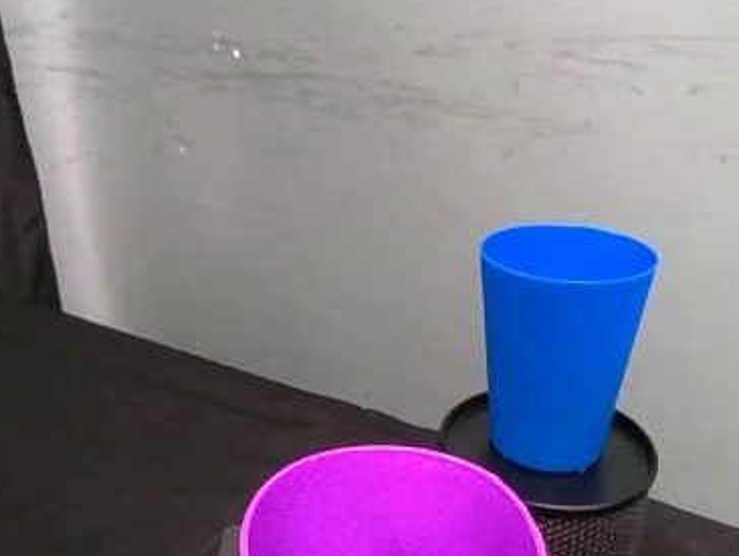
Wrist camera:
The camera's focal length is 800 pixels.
Does point (x=112, y=352) appear closer to the camera than point (x=318, y=195) in this picture? Yes or no? Answer: Yes.
Which has more distance from the camera: point (x=85, y=251) or point (x=695, y=524)? Answer in a sentence. Answer: Of point (x=695, y=524) and point (x=85, y=251), the one sitting further away is point (x=85, y=251).
Which of point (x=122, y=336) or point (x=517, y=296) is the shorter distance from the camera? Answer in a sentence. Answer: Measured from the camera, the closer of point (x=122, y=336) and point (x=517, y=296) is point (x=517, y=296).
How far are point (x=517, y=296) and point (x=695, y=524) from each other? Answer in a sentence. Answer: The straight-line distance between point (x=517, y=296) and point (x=695, y=524) is 227 millimetres.
Guess how far point (x=447, y=215) is from the lens. Answer in a sentence. Answer: The depth of point (x=447, y=215) is 784 millimetres.
